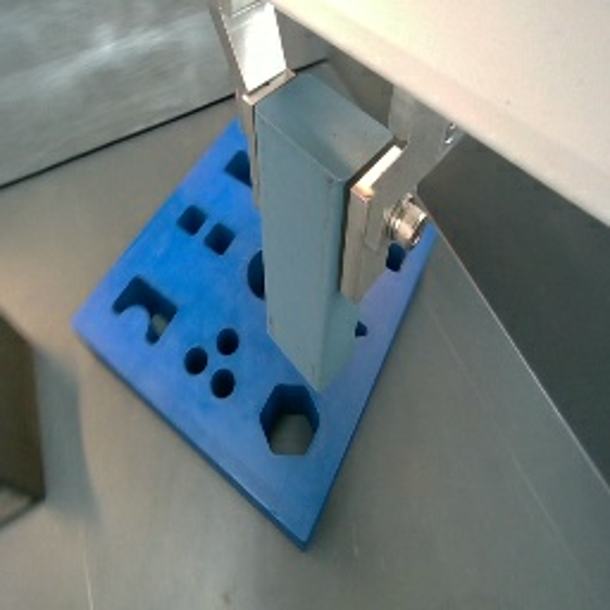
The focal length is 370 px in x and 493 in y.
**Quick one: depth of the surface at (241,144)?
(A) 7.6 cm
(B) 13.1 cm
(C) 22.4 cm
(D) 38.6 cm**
D

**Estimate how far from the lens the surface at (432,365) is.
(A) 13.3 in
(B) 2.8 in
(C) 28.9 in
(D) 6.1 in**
A

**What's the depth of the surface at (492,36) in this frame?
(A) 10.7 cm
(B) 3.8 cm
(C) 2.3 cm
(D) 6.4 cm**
D

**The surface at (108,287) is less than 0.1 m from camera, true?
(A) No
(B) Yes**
A

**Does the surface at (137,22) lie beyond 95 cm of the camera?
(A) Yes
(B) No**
B

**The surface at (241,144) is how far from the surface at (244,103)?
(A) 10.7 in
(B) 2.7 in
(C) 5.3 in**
A

